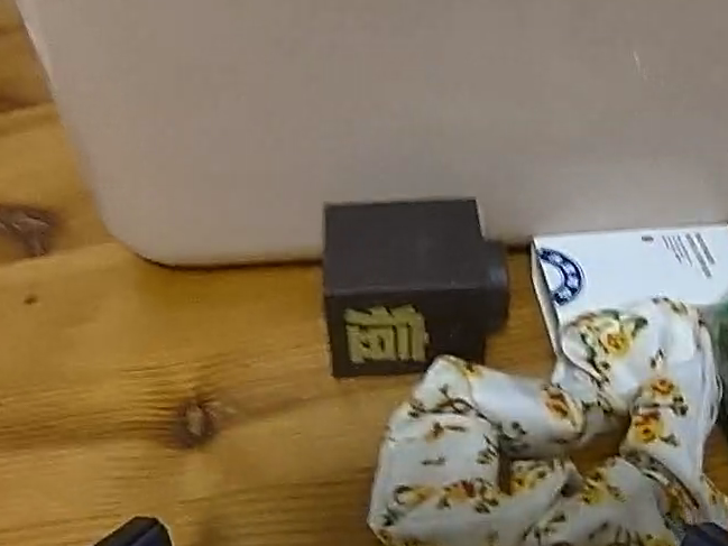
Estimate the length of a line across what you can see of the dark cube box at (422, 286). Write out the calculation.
Real size ≈ 4.4 cm
Edges: (322, 291), (508, 283)
Size in the image = √((508 - 322)² + (291 - 283)²) = 186 px
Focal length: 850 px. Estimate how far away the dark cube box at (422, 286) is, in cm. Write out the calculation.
Distance = focal length × real size / size in the image = 850 × 4.4 / 186 = 20.1 cm
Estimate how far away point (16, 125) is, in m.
0.298
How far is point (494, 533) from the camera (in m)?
0.167
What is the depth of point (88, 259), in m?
0.247
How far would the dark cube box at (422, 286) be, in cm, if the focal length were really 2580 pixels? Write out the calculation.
Distance = focal length × real size / size in the image = 2580 × 4.4 / 186 = 61.0 cm
